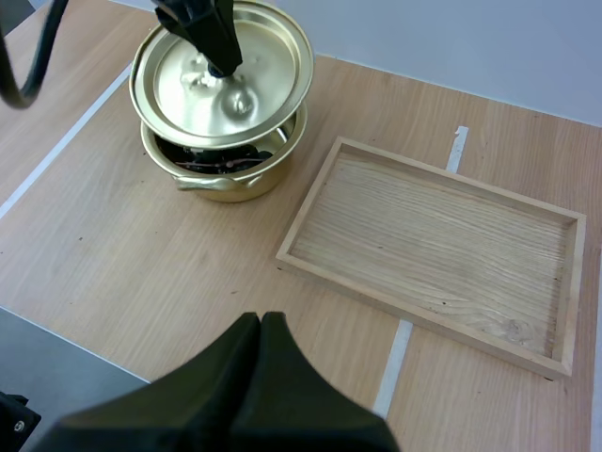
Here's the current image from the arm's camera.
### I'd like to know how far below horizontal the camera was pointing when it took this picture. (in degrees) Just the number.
62

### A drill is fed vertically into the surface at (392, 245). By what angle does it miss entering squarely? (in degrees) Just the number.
1

